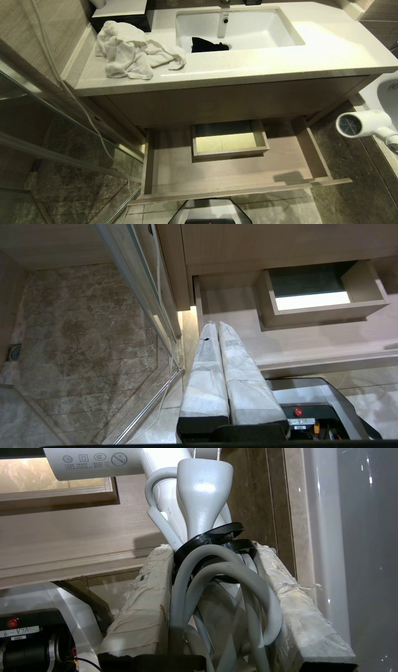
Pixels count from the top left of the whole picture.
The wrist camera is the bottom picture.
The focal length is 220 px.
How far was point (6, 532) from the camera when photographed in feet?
1.840

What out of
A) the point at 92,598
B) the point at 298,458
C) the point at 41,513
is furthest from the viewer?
the point at 92,598

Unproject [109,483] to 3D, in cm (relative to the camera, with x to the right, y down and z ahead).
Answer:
(-23.7, -20.2, 57.2)

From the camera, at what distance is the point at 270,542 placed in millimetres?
516

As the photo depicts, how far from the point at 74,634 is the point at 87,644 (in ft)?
0.168

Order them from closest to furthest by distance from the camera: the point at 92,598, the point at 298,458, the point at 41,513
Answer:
the point at 298,458
the point at 41,513
the point at 92,598

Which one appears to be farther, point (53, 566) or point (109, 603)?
point (109, 603)

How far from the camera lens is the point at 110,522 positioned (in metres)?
0.637

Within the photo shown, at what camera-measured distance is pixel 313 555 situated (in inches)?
17.13

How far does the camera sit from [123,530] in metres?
0.649

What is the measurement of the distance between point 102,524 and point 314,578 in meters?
0.570

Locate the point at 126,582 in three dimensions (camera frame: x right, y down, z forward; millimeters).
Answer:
(-296, 96, 880)

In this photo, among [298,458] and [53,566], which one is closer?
[298,458]

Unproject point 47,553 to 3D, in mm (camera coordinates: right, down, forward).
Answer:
(-423, -19, 592)

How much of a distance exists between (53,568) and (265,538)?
58.7 cm

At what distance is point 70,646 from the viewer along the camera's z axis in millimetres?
660

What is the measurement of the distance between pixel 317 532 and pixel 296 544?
0.145 ft

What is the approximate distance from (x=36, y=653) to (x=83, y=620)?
5.97 inches

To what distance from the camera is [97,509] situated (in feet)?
2.048

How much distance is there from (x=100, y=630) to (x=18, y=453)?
55.6cm

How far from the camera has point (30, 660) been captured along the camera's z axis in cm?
61.3

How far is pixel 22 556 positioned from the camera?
0.575 m

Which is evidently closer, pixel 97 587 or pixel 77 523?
pixel 77 523
